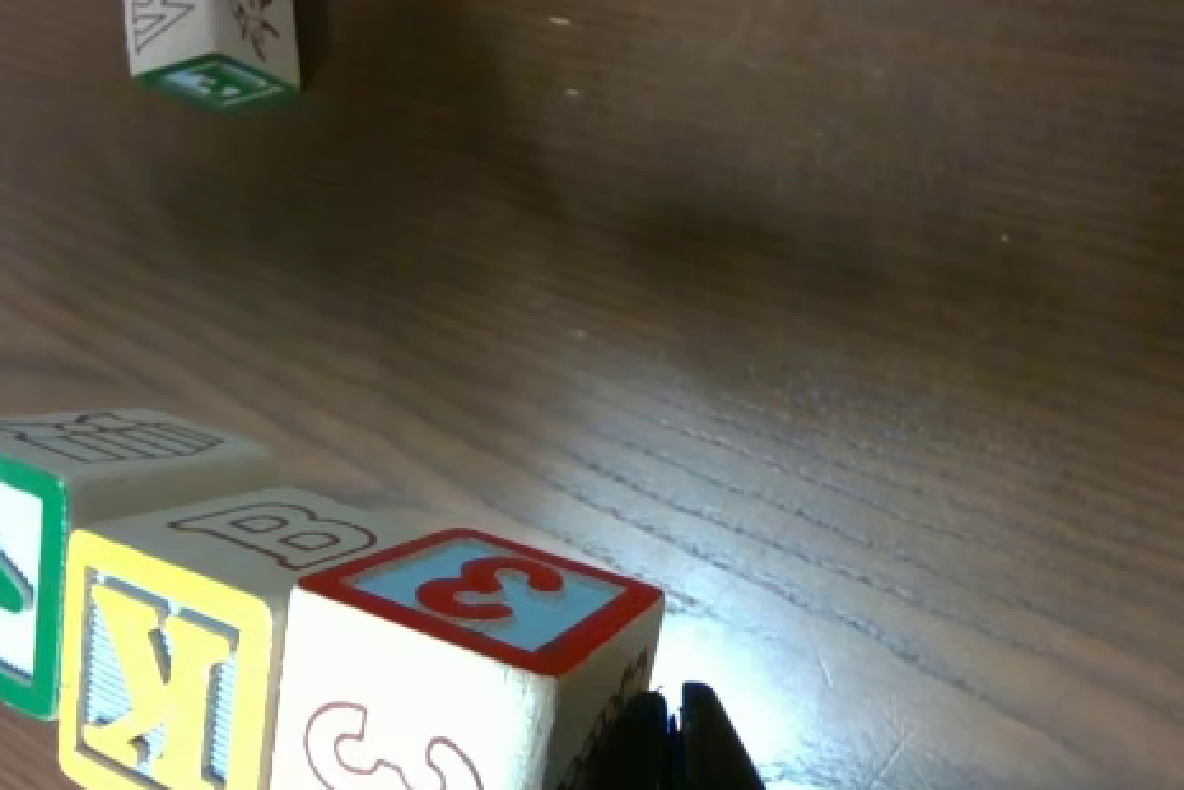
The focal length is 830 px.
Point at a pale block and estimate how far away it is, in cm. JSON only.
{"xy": [469, 646], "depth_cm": 8.1}
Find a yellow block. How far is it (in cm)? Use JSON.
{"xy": [154, 597], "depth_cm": 9.4}
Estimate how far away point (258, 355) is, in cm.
24.5
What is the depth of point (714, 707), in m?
0.087
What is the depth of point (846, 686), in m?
0.193
